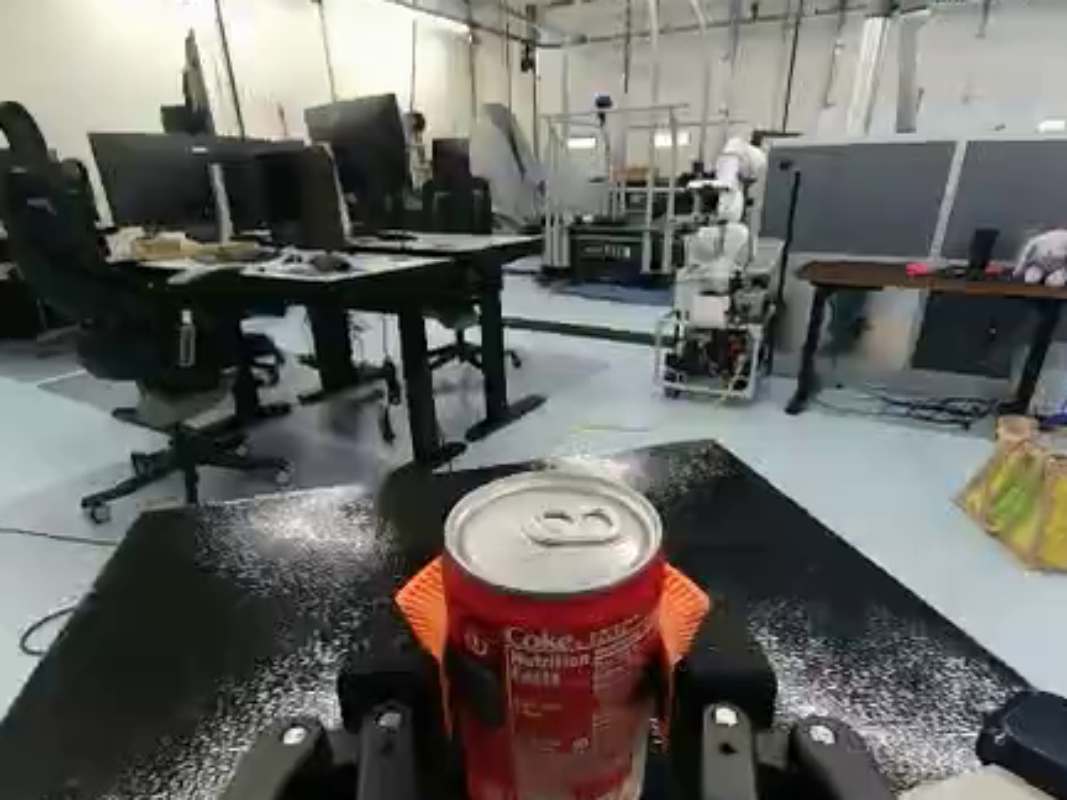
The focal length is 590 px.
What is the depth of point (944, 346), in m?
2.89
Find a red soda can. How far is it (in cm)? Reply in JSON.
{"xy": [569, 741], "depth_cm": 15.3}
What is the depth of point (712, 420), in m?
2.75
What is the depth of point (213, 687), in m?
0.30
